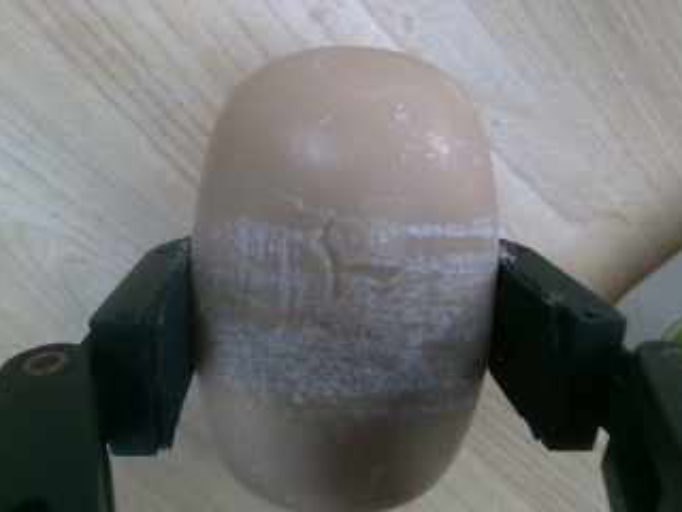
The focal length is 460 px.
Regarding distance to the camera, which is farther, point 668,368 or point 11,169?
point 11,169

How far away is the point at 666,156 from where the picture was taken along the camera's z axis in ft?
0.46

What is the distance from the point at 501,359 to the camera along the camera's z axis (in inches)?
3.50

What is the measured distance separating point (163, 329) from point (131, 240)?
7.4cm

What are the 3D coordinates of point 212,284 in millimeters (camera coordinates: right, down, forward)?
(-21, 5, 75)

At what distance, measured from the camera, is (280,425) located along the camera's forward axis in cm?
7.6

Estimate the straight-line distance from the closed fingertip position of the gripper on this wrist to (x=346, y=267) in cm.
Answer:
4.4

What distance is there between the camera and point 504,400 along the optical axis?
158mm

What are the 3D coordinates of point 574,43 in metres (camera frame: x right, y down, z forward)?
(0.063, -0.057, 0.128)

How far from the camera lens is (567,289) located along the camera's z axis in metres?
0.08

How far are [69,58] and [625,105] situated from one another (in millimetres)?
152

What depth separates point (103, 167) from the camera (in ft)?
0.41

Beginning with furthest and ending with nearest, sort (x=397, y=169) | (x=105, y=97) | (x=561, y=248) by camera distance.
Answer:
(x=561, y=248)
(x=105, y=97)
(x=397, y=169)

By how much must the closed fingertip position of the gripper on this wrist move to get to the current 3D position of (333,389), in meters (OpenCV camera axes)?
(-0.003, 0.015, -0.038)

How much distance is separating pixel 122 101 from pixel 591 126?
5.13 inches

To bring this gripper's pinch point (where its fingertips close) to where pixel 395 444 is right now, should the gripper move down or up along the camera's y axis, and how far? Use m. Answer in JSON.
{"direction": "down", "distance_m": 0.025}

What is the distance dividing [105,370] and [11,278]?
0.307ft

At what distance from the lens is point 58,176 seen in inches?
4.90

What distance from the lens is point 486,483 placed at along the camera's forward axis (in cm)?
16.7

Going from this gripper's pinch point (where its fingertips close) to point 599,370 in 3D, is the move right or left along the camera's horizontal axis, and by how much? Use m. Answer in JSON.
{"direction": "right", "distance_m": 0.038}

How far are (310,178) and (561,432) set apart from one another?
57 millimetres

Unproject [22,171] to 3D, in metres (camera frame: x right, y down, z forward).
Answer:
(-0.089, -0.024, 0.123)

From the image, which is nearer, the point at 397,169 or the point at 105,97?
the point at 397,169

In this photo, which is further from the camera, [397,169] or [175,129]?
[175,129]

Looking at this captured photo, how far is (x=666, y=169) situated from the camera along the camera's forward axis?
141 mm

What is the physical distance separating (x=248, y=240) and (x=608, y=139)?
11.7 centimetres

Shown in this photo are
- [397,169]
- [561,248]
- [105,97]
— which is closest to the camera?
[397,169]
